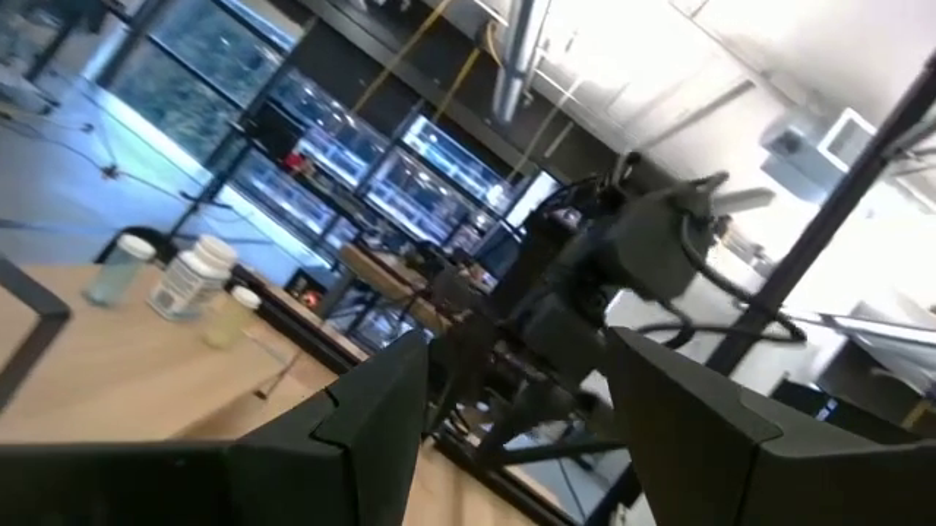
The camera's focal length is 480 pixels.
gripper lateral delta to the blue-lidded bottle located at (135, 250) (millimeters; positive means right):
-300
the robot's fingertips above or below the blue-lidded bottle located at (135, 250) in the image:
below
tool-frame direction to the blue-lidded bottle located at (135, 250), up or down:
down
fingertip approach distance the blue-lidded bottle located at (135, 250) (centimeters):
28.4
